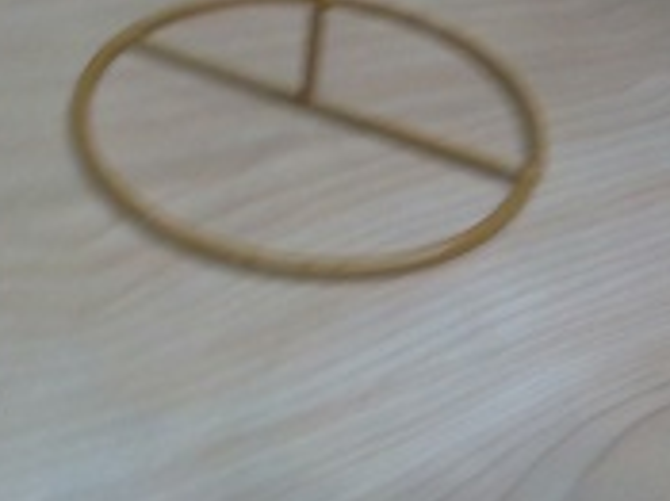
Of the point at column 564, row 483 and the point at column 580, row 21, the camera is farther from the point at column 580, row 21.
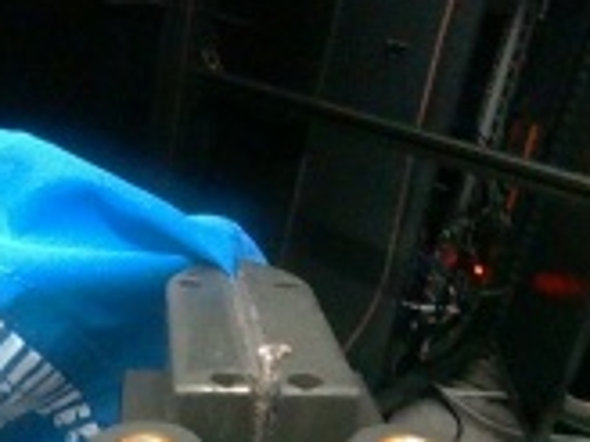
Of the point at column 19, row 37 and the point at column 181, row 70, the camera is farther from the point at column 181, row 70.
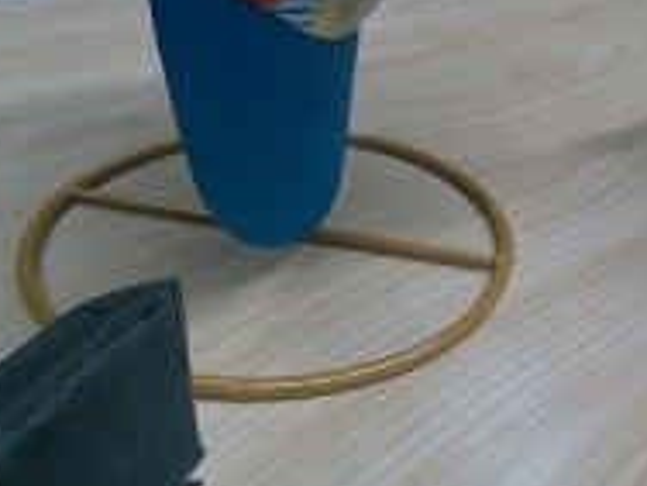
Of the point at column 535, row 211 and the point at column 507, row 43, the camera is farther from the point at column 507, row 43.
